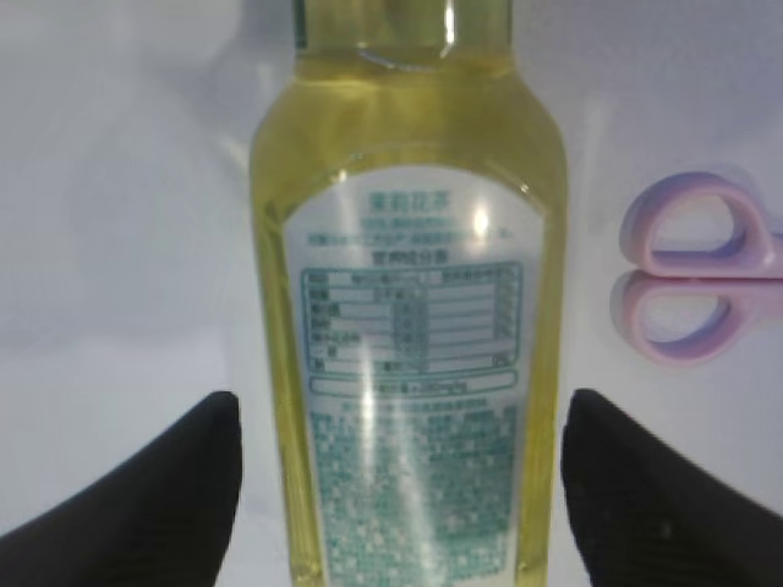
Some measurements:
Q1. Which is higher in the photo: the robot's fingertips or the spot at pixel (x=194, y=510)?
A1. the robot's fingertips

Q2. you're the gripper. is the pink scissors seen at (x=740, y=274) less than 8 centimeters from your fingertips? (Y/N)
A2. N

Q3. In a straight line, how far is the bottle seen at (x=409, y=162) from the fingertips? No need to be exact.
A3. approximately 2 inches

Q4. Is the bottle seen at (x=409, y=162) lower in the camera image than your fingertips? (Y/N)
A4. N

